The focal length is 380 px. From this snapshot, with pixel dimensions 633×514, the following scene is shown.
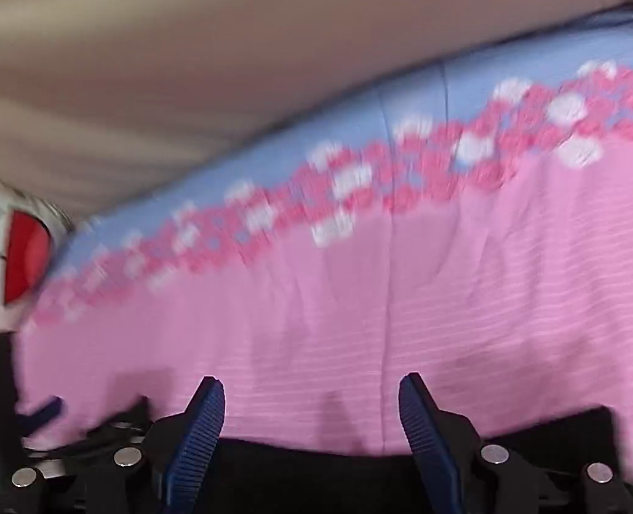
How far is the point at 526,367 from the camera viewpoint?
0.14 metres

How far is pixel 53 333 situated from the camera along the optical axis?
1.297 ft

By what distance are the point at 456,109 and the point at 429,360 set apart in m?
0.23

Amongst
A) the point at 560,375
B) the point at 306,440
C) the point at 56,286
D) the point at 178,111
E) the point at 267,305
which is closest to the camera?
the point at 560,375

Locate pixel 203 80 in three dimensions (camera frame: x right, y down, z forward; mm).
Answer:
(-116, -187, 354)

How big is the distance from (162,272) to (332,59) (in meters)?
0.27

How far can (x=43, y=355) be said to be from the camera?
14.59 inches

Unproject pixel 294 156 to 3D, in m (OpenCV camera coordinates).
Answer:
(-0.022, -0.100, 0.368)

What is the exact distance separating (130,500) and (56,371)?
0.37m

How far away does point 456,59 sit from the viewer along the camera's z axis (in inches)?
13.54

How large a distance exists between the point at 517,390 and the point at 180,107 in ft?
1.35

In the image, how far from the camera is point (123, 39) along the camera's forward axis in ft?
0.96

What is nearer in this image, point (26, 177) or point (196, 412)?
point (196, 412)

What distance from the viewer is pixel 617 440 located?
0.324 ft

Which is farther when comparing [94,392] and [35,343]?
[35,343]

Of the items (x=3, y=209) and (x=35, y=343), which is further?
(x=3, y=209)

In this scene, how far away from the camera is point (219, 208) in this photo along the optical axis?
14.66 inches

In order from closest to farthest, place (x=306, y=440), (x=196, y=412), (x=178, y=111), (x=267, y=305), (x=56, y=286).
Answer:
(x=196, y=412) → (x=306, y=440) → (x=267, y=305) → (x=178, y=111) → (x=56, y=286)

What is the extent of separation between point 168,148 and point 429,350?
40.2cm

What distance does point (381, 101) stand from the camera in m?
0.36

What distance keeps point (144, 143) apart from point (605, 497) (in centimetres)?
50.5

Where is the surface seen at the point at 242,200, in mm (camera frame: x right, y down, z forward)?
(-71, -55, 358)

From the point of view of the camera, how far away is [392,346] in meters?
0.18
